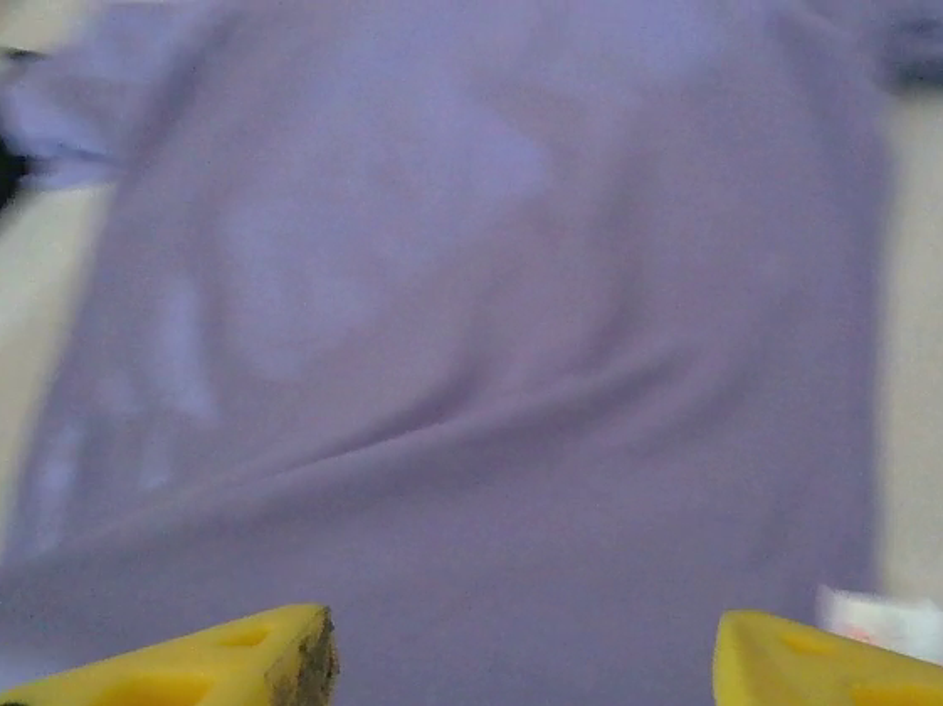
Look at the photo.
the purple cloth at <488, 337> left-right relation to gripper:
Left.
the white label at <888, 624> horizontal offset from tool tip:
Right by 13.9 cm.
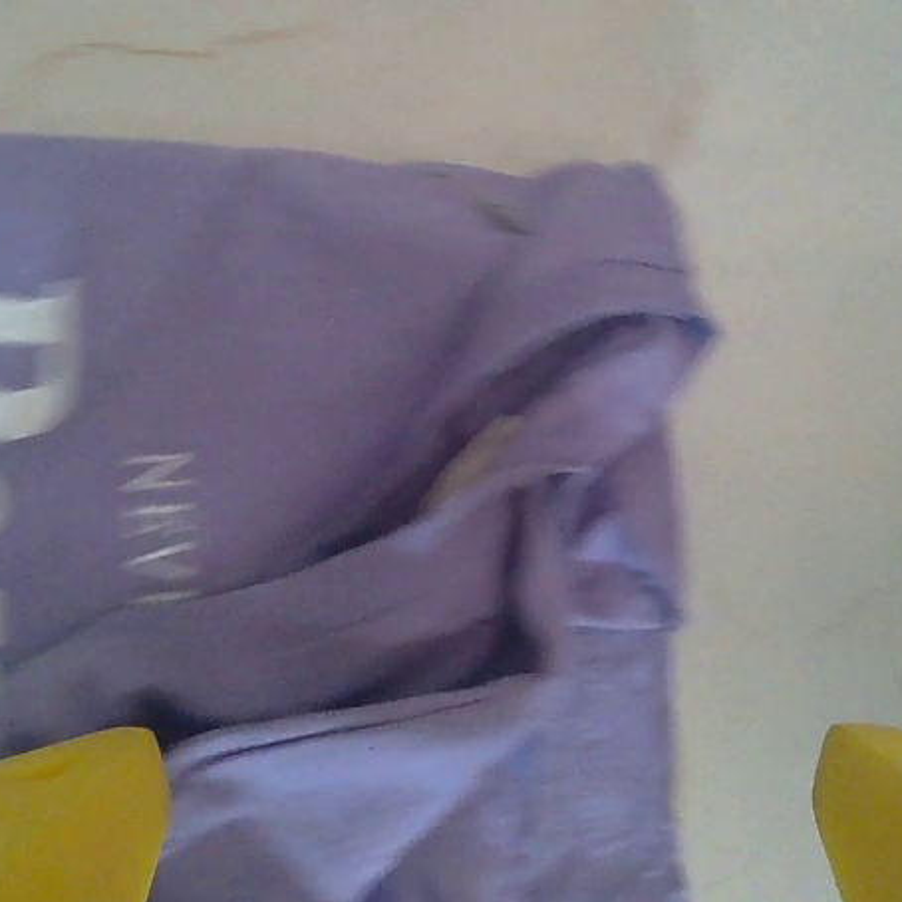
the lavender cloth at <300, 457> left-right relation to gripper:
Left.
